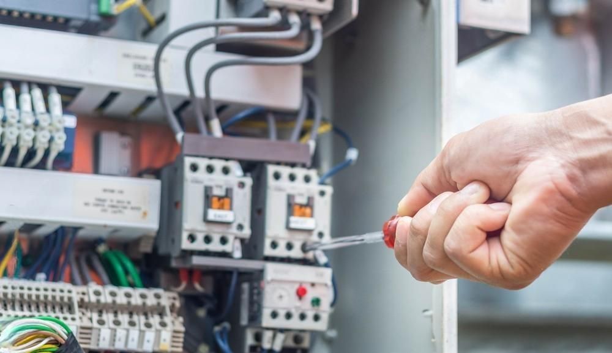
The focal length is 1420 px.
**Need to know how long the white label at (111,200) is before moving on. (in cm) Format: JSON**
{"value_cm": 7}

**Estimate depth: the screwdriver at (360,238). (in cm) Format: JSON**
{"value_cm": 115}

